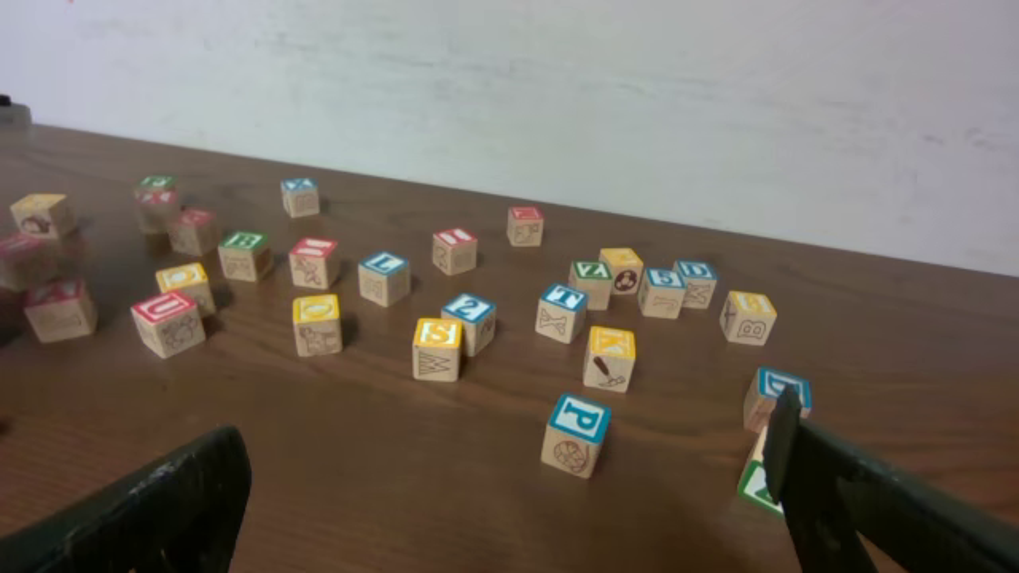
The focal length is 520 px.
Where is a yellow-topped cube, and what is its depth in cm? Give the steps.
Position in the image: (316, 309)
Edge pixels: (315, 296), (319, 354)
Size in pixels = √((319 - 315)² + (354 - 296)²) = 58 px
Actual size ≈ 4.0 cm
Distance from the camera = focal length × actual size / size in pixels = 520 × 4.0 / 58 = 35.9 cm
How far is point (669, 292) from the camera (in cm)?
42.3
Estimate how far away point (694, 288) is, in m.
0.436
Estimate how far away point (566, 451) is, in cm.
28.8
